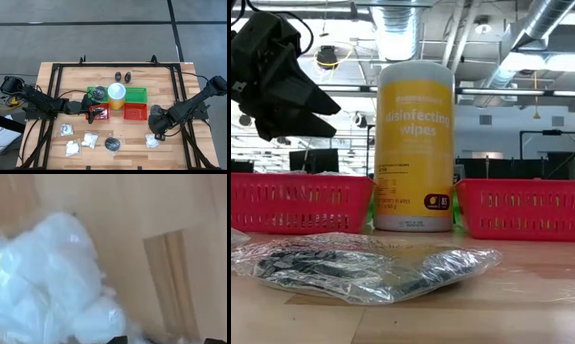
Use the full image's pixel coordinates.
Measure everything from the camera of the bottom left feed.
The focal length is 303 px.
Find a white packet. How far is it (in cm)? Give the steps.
Location: (44, 299)
Edge pixels: (16, 236), (62, 342)
Apparent size = √((62 − 16)² + (342 − 236)²) = 116 px
Actual size ≈ 6.2 cm
Depth = focal length × actual size ÷ apparent size = 303 × 6.2 ÷ 116 = 16.2 cm
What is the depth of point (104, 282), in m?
0.18
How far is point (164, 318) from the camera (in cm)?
18.2
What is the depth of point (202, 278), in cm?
17.4
